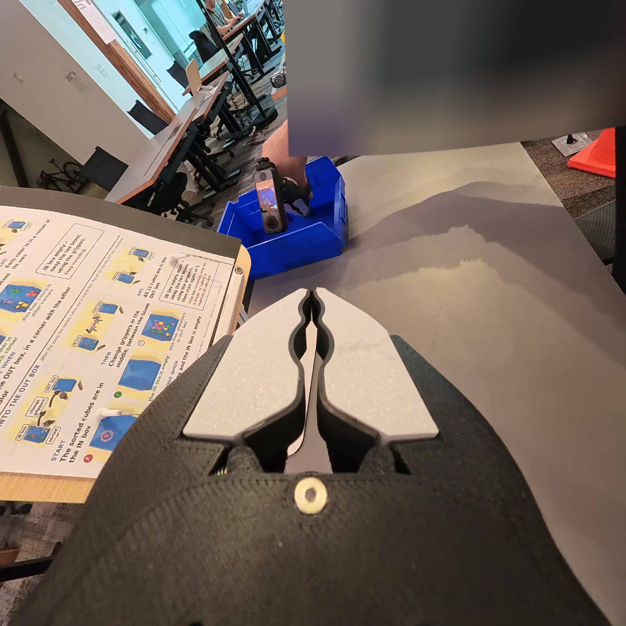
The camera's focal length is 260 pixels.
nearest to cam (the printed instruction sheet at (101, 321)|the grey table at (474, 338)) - The printed instruction sheet.
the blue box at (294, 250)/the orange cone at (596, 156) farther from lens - The orange cone.
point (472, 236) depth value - 42.3 cm.
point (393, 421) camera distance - 6.6 cm.
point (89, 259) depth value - 32.2 cm.
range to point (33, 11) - 420.5 cm.
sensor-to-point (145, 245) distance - 35.6 cm.
